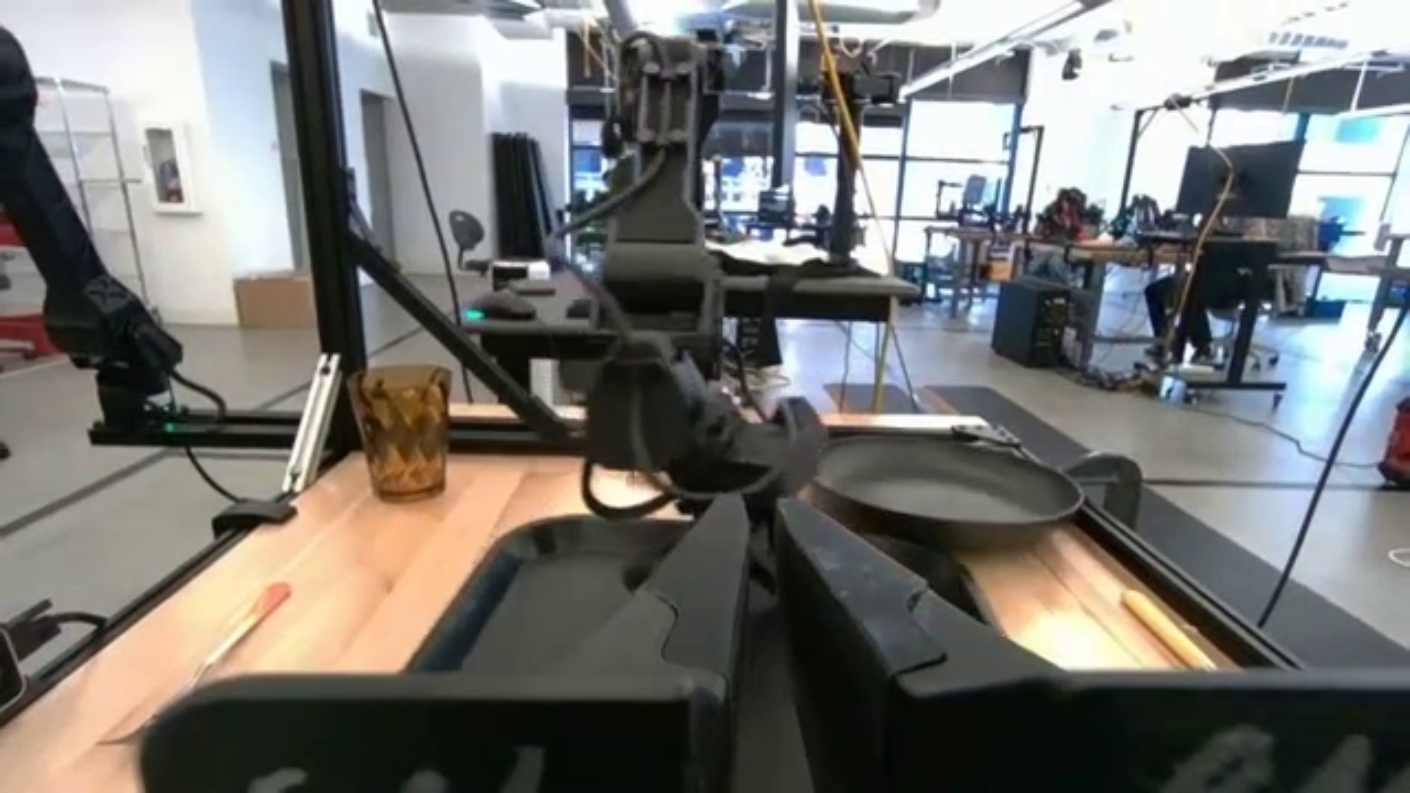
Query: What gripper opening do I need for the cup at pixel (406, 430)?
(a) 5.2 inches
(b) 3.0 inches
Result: (b) 3.0 inches
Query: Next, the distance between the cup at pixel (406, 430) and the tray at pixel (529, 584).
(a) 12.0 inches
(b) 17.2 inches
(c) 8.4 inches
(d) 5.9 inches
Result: (c) 8.4 inches
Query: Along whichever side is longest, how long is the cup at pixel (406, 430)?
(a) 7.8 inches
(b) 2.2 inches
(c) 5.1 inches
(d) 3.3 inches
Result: (c) 5.1 inches
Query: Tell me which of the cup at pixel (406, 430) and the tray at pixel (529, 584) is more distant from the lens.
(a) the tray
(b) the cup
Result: (b) the cup
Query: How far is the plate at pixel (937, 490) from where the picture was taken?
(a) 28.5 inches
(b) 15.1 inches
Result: (a) 28.5 inches
